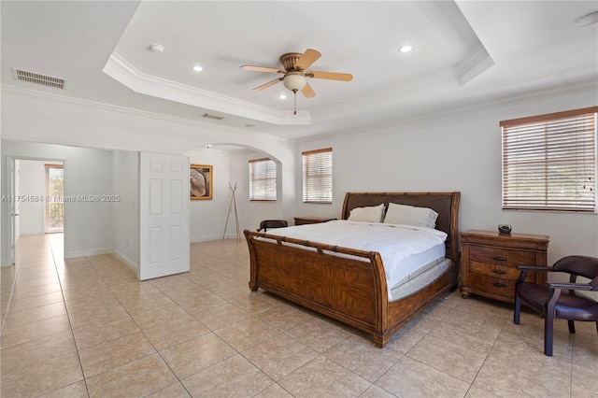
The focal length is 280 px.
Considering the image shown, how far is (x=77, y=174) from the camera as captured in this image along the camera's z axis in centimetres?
589

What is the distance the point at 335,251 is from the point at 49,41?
306cm

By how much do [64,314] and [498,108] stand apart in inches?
236

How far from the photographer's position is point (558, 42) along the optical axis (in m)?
2.39

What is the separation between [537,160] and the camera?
349cm

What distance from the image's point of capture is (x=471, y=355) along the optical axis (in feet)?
7.52

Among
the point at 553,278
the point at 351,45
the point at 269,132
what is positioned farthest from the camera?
the point at 269,132

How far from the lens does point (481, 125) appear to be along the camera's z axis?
3.90 meters

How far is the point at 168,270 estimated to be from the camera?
462 centimetres

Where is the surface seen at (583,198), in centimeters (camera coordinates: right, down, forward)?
(330, -1, 320)

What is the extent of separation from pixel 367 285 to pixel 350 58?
2366mm

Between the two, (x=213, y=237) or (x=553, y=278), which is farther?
(x=213, y=237)

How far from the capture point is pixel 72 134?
359cm

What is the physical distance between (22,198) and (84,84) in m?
8.41

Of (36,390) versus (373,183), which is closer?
(36,390)

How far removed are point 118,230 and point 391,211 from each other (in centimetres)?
555

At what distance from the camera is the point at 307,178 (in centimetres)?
634

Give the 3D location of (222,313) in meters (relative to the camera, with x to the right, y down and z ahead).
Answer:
(-0.86, 1.30, 3.12)

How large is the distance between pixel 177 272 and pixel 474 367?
4.30m

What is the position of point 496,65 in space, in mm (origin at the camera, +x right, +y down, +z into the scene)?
(1967, -1325, 2742)

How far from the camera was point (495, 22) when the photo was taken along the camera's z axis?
2102mm

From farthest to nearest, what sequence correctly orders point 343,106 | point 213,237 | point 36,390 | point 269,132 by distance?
1. point 213,237
2. point 269,132
3. point 343,106
4. point 36,390

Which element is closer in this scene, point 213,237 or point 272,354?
point 272,354
